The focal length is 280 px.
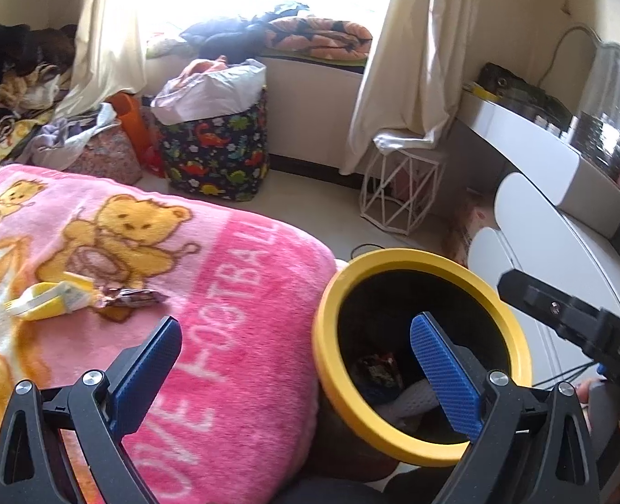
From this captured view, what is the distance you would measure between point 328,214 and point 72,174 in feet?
3.618

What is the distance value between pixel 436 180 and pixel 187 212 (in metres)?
1.143

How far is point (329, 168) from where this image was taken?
1523 mm

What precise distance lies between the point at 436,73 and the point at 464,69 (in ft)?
1.074

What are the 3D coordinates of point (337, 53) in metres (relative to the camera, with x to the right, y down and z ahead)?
(0.146, -0.951, 1.117)

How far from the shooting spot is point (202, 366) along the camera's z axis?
226mm

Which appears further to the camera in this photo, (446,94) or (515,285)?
(446,94)

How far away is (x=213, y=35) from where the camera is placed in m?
1.083

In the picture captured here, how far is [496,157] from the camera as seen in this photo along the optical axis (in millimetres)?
1207

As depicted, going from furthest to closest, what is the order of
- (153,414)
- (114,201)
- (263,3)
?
1. (263,3)
2. (114,201)
3. (153,414)

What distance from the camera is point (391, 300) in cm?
38.5

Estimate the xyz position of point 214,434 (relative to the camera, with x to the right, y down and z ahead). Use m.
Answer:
(-0.074, 0.147, 0.182)

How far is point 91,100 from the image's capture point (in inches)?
39.96

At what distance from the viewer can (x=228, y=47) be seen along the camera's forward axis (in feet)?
3.508

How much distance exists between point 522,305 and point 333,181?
150.9 centimetres

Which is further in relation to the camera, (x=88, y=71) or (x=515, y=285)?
(x=88, y=71)

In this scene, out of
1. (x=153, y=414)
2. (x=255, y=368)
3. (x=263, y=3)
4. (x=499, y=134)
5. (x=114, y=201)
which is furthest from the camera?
(x=263, y=3)

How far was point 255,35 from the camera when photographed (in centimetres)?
106.3

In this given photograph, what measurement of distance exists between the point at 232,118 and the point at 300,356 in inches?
39.37

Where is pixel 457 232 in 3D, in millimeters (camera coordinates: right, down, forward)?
(677, -85, 1170)

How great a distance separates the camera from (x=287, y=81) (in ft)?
4.049

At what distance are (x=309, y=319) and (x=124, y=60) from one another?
1750 mm
